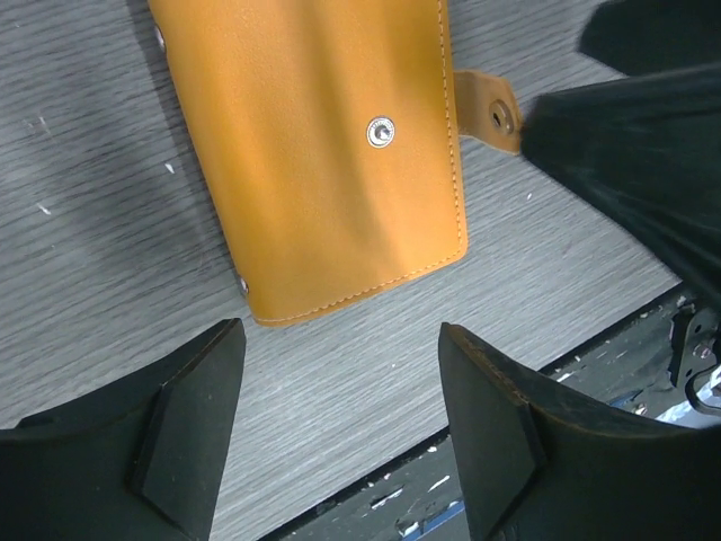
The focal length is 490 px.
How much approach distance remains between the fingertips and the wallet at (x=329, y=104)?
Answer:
Projected onto the approach axis, the distance from the fingertips to the wallet at (x=329, y=104) comes to 3.6 cm.
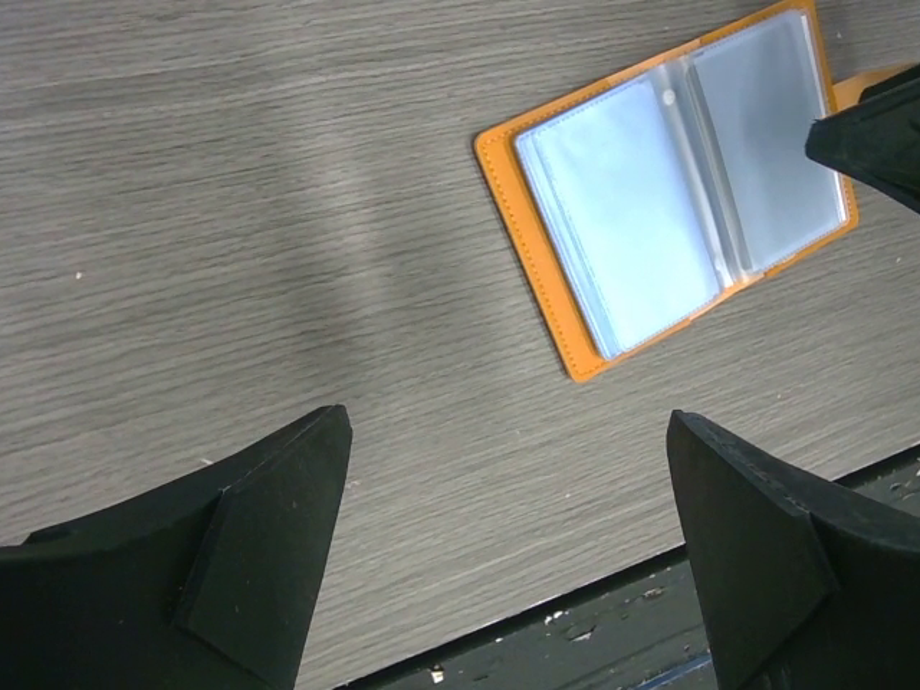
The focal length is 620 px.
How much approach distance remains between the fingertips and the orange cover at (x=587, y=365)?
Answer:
Projected onto the approach axis, the distance from the fingertips to the orange cover at (x=587, y=365) comes to 7.6 cm.
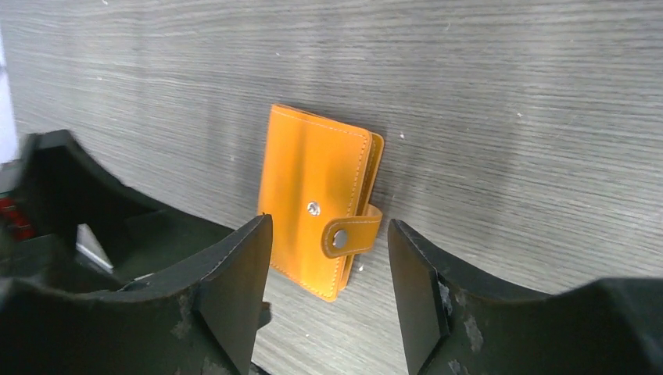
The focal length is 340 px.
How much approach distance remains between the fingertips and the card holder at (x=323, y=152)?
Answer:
Projected onto the approach axis, the distance from the fingertips to the card holder at (x=323, y=152) comes to 5.0 cm.
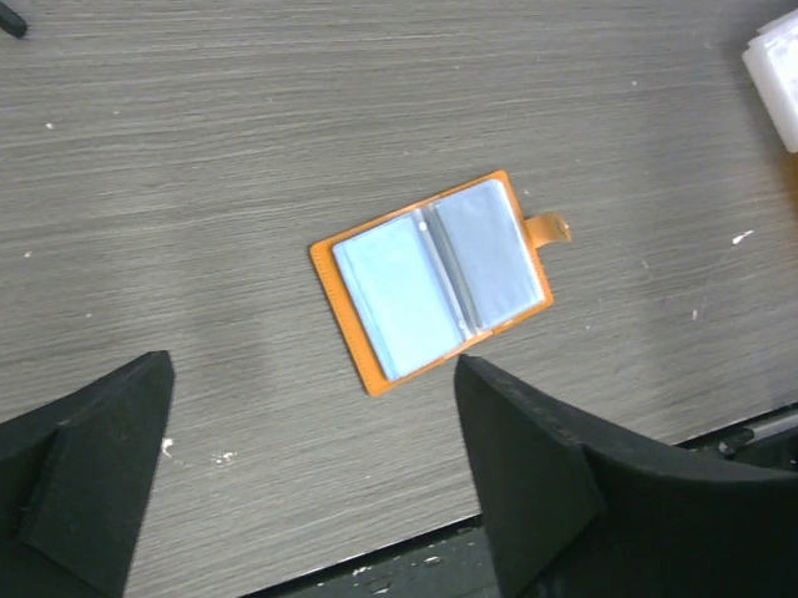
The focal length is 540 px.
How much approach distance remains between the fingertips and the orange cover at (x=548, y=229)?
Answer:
Projected onto the approach axis, the distance from the fingertips to the orange cover at (x=548, y=229) comes to 20.0 cm.
